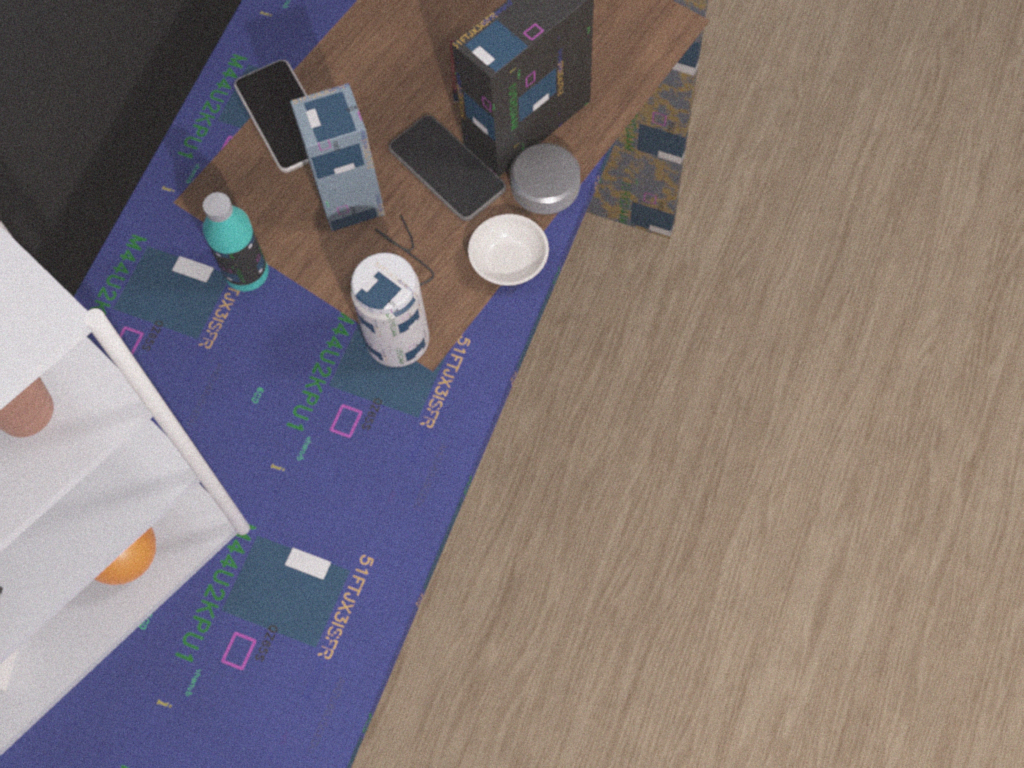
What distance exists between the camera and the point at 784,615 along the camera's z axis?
2.438 meters

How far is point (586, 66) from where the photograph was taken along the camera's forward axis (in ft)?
5.534

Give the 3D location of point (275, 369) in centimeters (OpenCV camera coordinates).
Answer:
(-27.8, -1.7, 163.4)

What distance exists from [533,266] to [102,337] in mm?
689

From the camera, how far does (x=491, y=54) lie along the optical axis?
5.067ft

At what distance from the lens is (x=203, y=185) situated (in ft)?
5.693

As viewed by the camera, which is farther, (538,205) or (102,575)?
(538,205)

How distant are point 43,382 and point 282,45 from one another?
73.8 cm

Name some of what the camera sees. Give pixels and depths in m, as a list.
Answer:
- phone [447,168]: 1.724 m
- bowl [508,249]: 1.681 m

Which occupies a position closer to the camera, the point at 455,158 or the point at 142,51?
the point at 455,158

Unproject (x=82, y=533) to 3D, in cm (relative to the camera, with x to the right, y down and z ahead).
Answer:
(-42.1, 14.7, 136.4)

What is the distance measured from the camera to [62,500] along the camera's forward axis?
1.378m

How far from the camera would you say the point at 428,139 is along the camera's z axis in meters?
1.741

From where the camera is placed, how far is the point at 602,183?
264.7 centimetres

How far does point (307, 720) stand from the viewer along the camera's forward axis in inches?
57.97

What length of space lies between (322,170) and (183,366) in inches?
11.29

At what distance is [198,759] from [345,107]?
2.368ft

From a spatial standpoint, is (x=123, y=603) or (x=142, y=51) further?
(x=142, y=51)
